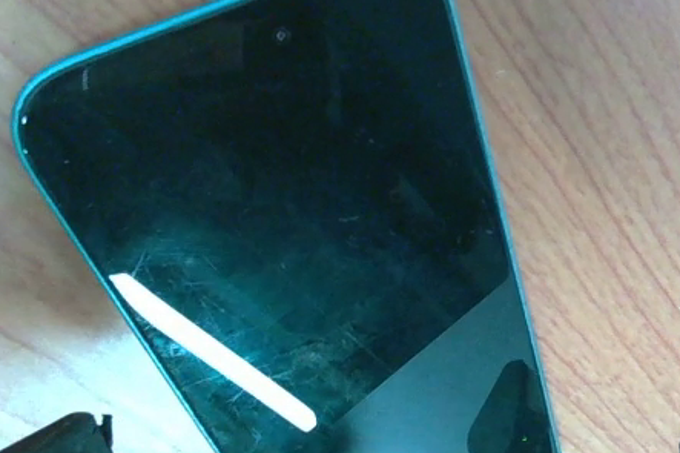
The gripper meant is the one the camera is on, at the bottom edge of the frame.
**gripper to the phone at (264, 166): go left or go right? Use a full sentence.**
Horizontally, the phone at (264, 166) is offset from the gripper to the left.

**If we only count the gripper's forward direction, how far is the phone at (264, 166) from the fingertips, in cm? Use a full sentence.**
The gripper's remaining advance to be level with the phone at (264, 166) is 2.3 centimeters.

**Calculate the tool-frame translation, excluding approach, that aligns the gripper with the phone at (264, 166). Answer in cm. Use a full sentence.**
The alignment correction needed for the phone at (264, 166) in the end effector's frame is 2.2 centimeters left and 3.9 centimeters up.

